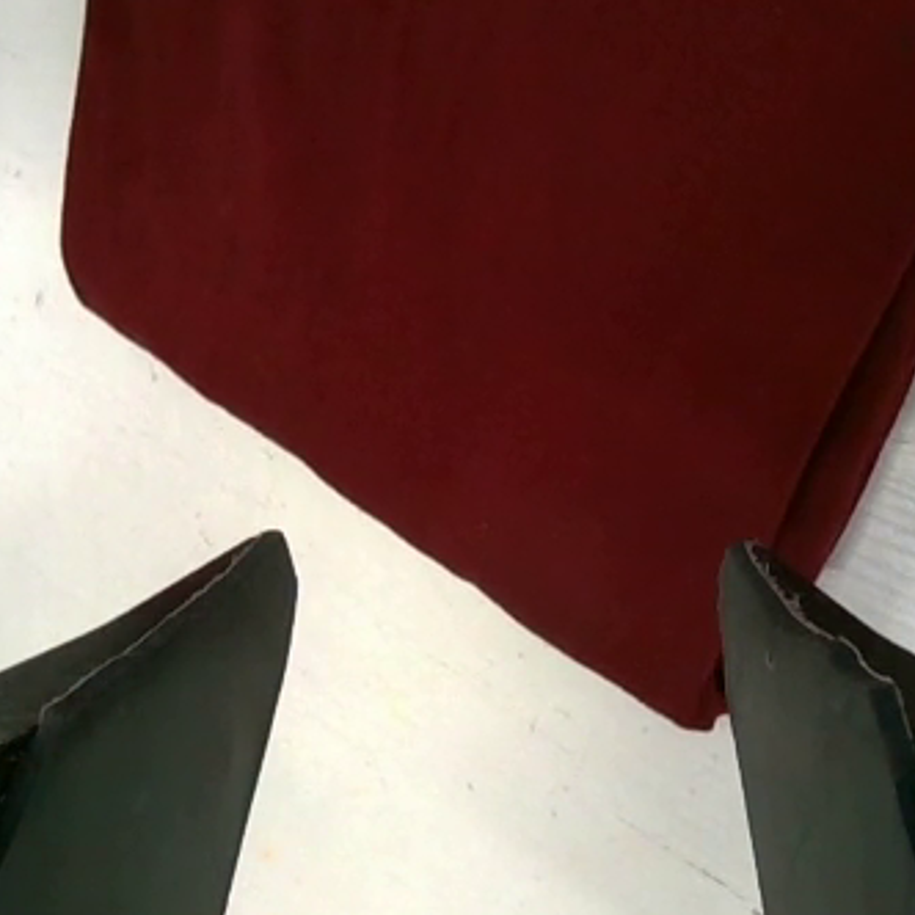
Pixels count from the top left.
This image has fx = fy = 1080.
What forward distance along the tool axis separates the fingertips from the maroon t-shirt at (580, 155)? Roughly 112 mm ahead of the tips.
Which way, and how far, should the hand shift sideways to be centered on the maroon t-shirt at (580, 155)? Estimate: 12 mm right.
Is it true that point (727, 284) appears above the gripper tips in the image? Yes.
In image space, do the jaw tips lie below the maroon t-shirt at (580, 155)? Yes.
